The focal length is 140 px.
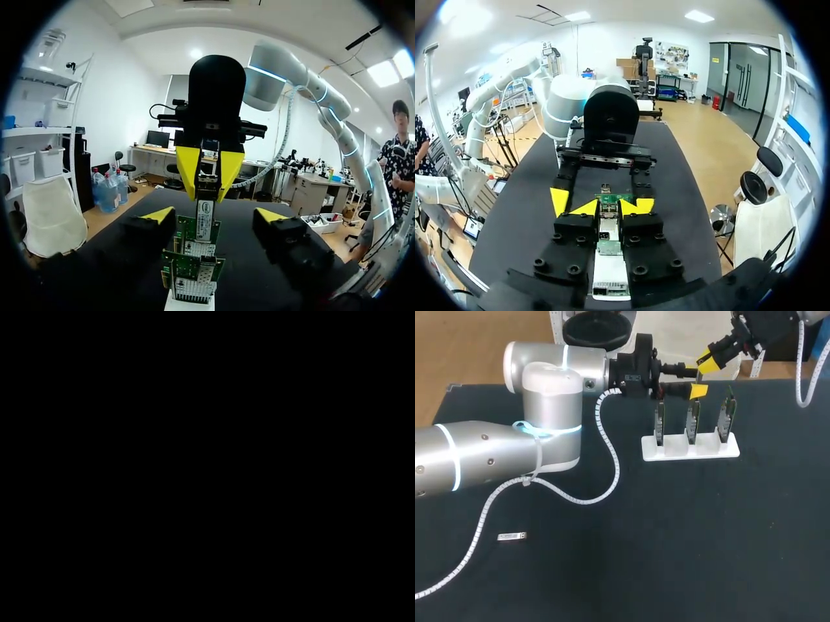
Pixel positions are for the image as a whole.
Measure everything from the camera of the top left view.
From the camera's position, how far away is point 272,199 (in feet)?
8.129

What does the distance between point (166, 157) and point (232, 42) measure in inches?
109.45

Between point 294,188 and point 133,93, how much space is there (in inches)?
133.93

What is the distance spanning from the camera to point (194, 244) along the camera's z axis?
18.7 centimetres

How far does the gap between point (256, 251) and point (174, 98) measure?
3.397 m

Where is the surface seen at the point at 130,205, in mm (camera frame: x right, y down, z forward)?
(-1188, 676, 1605)

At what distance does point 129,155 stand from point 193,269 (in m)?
2.932

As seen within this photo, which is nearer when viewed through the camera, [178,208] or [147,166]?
[178,208]

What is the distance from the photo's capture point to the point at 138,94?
2.302m

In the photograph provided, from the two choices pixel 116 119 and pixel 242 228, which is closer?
pixel 242 228

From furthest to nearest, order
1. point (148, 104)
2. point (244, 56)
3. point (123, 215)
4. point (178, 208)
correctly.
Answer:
1. point (148, 104)
2. point (244, 56)
3. point (178, 208)
4. point (123, 215)

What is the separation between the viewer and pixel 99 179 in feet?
4.149

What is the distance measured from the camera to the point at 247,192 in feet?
9.112

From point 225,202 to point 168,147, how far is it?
9.044ft

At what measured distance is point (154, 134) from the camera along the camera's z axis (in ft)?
10.059

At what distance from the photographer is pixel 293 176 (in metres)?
1.967

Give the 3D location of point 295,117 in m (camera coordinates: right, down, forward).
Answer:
(1.923, -0.965, 2.707)

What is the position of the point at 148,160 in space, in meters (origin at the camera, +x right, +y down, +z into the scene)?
(-1.654, 0.065, 3.198)

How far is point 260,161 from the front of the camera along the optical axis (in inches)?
108.60

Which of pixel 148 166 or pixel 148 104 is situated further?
pixel 148 166

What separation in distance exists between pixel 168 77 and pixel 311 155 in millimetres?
4101

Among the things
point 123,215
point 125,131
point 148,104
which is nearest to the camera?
point 123,215

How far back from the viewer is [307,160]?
1.795 metres
